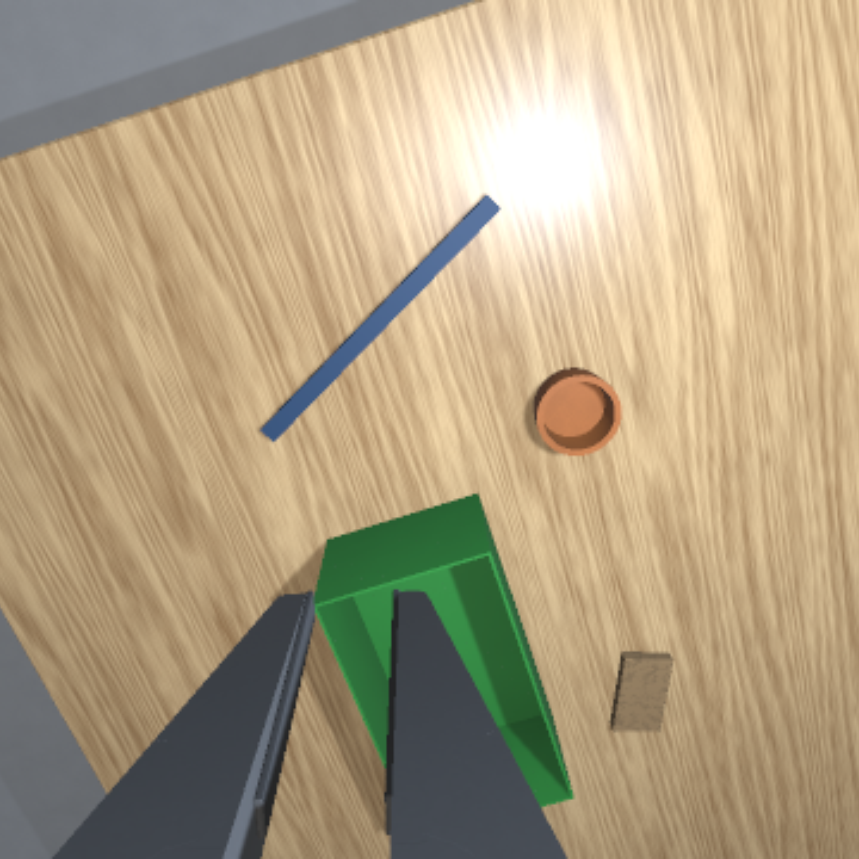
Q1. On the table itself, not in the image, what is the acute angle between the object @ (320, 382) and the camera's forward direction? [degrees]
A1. around 49 deg

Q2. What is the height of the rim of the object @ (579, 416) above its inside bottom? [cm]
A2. around 2.1cm

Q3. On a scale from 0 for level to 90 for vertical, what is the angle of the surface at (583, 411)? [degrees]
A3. around 0 deg

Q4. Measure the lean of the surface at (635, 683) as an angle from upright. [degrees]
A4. around 89 deg

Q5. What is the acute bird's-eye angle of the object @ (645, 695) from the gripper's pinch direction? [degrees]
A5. around 86 deg

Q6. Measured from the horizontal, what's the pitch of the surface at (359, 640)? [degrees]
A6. around 88 deg

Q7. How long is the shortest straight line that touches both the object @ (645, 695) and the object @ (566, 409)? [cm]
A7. around 17.0cm

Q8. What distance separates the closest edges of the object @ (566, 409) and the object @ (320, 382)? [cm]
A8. around 9.6cm

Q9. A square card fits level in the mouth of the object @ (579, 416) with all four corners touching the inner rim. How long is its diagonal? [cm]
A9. around 4.4cm

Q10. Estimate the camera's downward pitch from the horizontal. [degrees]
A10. around 70 deg

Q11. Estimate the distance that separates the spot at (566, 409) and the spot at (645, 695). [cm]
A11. around 23.0cm

